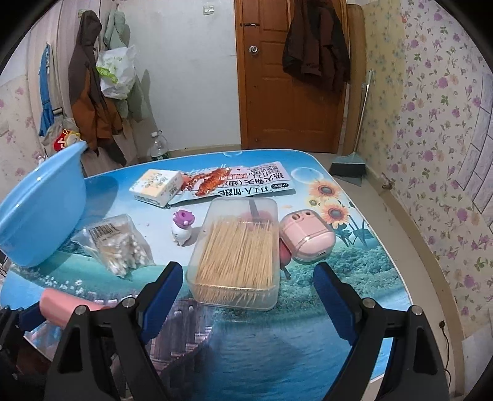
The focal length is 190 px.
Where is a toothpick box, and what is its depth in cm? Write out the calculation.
Position in the image: (237, 250)
Endpoints: (192, 253), (278, 254)
Apparent span = √((278 - 192)² + (254 - 253)²) = 86 px
Actual span ≈ 6.6 cm
Distance from the camera = focal length × actual span / apparent span = 190 × 6.6 / 86 = 14.6 cm
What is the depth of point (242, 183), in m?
0.24
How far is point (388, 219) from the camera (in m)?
0.95
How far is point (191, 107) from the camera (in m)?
1.33
